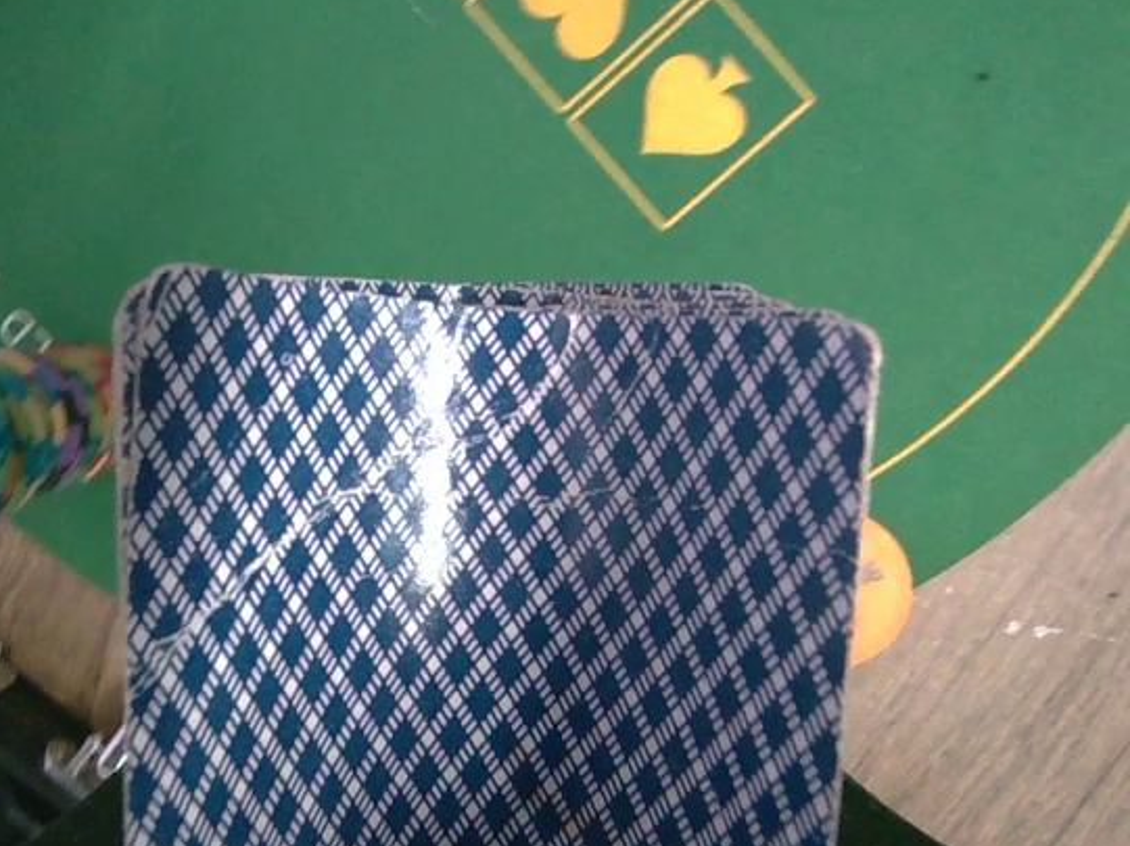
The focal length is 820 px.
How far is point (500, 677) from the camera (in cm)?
6.0
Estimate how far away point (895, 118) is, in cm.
23.0
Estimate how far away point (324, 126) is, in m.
0.24
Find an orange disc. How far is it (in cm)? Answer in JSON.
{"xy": [882, 569], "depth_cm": 23.6}
